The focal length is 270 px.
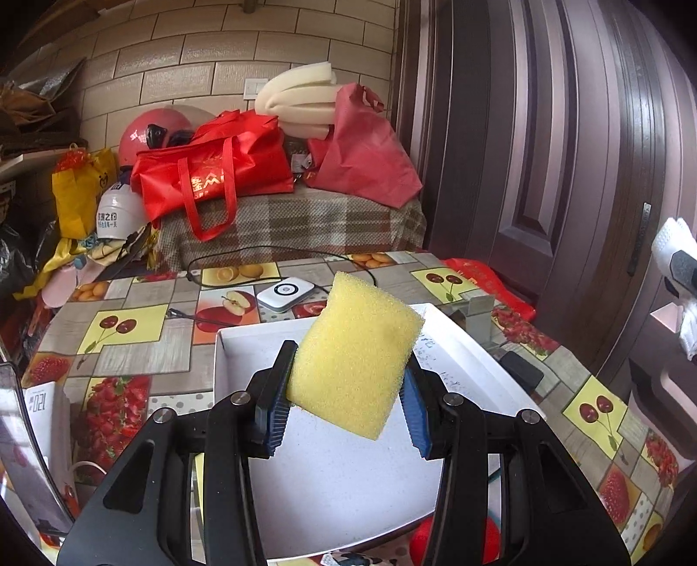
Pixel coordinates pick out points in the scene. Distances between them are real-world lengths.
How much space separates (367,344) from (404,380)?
0.065 feet

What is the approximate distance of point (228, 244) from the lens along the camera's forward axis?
1.992 feet

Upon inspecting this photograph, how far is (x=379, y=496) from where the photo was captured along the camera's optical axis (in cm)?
17.2

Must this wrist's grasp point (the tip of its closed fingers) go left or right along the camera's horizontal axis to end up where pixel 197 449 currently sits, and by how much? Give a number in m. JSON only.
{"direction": "left", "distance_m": 0.043}

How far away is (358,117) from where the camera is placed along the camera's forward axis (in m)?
0.57

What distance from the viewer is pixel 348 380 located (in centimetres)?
9.0

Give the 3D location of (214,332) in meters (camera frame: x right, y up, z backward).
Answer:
(-0.184, -0.067, -0.344)

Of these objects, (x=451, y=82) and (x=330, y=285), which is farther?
(x=451, y=82)

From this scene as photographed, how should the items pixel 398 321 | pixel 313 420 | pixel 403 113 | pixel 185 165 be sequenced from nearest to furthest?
pixel 398 321, pixel 313 420, pixel 185 165, pixel 403 113

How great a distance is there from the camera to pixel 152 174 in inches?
18.18

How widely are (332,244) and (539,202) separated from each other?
596 mm

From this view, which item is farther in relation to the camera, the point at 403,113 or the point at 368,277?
the point at 403,113

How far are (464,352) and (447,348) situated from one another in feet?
0.10

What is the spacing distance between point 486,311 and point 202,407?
398mm

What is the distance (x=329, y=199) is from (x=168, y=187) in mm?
392

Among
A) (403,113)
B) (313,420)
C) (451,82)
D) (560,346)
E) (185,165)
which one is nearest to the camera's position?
(313,420)

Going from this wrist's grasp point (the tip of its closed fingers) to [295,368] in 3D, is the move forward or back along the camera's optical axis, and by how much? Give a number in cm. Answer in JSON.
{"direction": "back", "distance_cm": 3.9}

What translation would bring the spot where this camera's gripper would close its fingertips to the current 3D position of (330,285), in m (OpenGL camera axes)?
(-0.027, 0.034, -0.366)

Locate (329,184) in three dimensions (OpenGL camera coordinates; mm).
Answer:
(-41, 264, -672)

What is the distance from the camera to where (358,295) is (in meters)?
0.10

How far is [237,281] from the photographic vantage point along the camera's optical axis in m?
0.47

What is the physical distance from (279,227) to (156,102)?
0.68m

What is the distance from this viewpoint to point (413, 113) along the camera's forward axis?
72.4 centimetres

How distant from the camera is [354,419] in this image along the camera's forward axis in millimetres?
84

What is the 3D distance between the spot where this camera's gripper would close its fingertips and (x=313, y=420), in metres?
0.15

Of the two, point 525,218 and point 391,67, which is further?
point 391,67

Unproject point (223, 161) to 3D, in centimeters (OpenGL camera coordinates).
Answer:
(-26.2, 26.8, -49.4)
